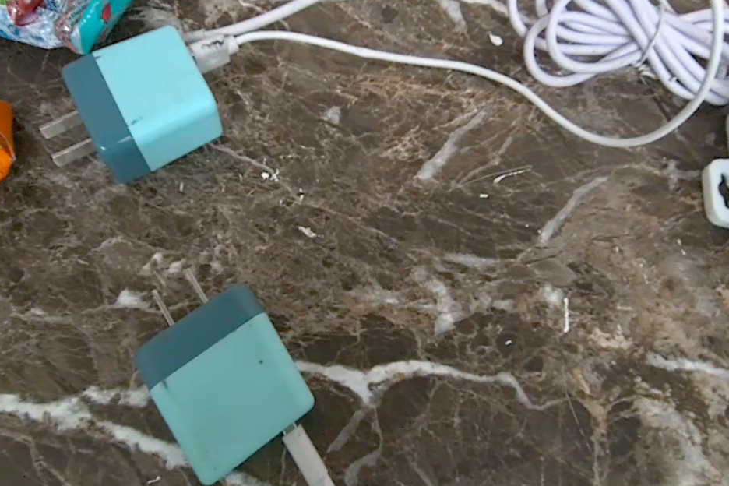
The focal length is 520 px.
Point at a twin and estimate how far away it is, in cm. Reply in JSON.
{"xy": [142, 101], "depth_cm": 18.7}
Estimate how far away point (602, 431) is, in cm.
18.6
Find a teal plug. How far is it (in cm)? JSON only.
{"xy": [227, 389], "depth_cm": 15.9}
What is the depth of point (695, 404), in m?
0.191
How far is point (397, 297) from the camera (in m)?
0.197
